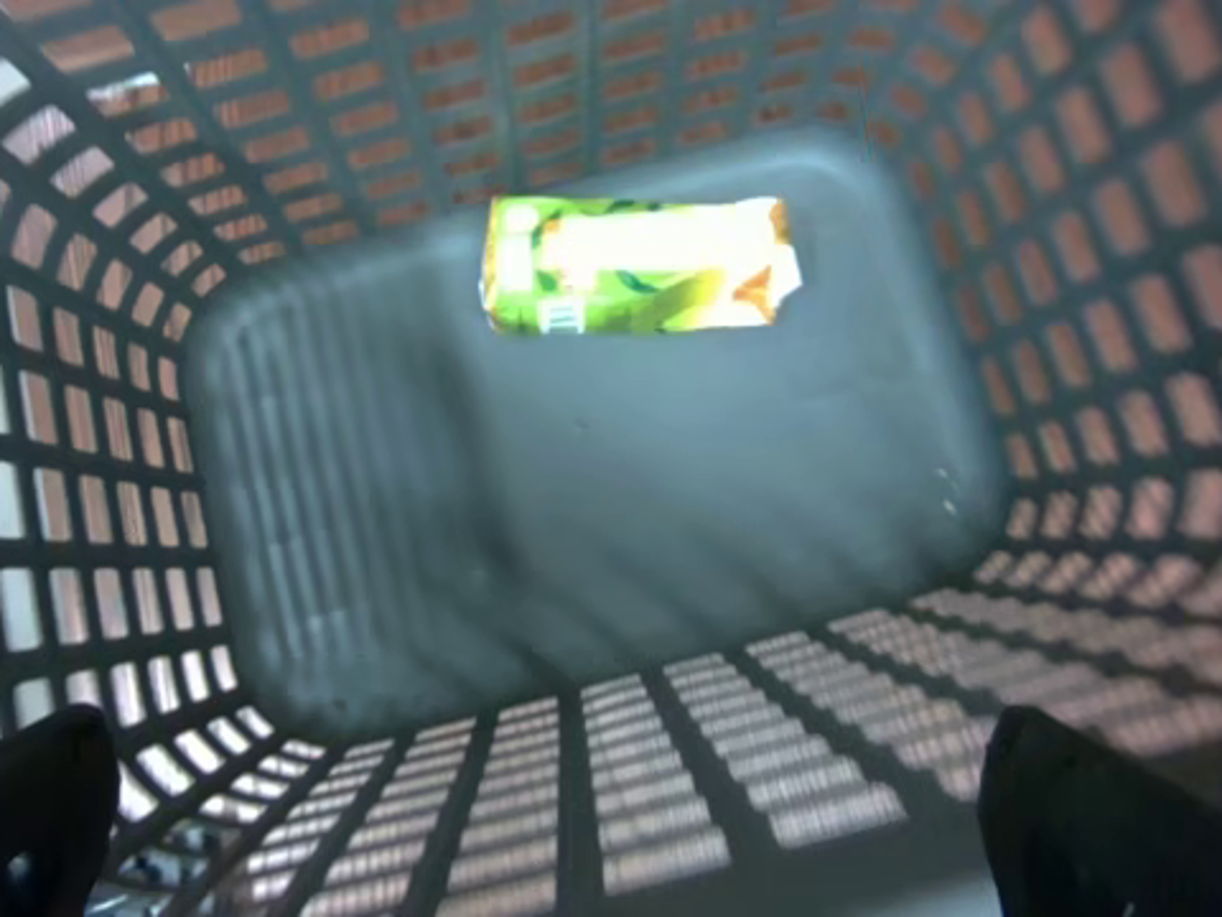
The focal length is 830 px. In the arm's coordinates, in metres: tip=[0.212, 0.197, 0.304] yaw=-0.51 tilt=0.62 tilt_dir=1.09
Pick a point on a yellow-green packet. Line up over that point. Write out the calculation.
Yellow-green packet: pixel (596, 266)
Where the gripper would land: (545, 636)
Offset right in the picture: about 0.021 m
Offset up in the picture: about 0.159 m
Picture right, in the arm's axes = (cos(yaw), sin(yaw)) = (cos(-0.51), sin(-0.51)) = (0.873, -0.488)
Picture up, in the arm's axes = (-sin(yaw), cos(yaw)) = (0.488, 0.873)
Move = offset right * picture right + offset up * picture up = 0.021 * (0.873, -0.488) + 0.159 * (0.488, 0.873) = (0.096, 0.129) m
Target = tip + move = (0.212, 0.197) + (0.096, 0.129) = (0.308, 0.326) m
Distance to move = sqrt(0.096^2 + 0.129^2) = 0.161 m
Lined up before moving (within 0.02 m)? 0.161 >= 0.02, so no
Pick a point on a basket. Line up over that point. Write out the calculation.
Basket: pixel (42, 182)
Where the gripper would land: (545, 636)
Offset right in the picture: about -0.177 m
Offset up in the picture: about 0.160 m
Picture right, in the arm's axes = (cos(yaw), sin(yaw)) = (cos(-0.51), sin(-0.51)) = (0.873, -0.488)
Picture up, in the arm's axes = (-sin(yaw), cos(yaw)) = (0.488, 0.873)
Move = offset right * picture right + offset up * picture up = -0.177 * (0.873, -0.488) + 0.160 * (0.488, 0.873) = (-0.076, 0.226) m
Target = tip + move = (0.212, 0.197) + (-0.076, 0.226) = (0.136, 0.423) m
Distance to move = sqrt((-0.076)^2 + 0.226^2) = 0.238 m
Lined up before moving (within 0.02 m)? 0.238 >= 0.02, so no
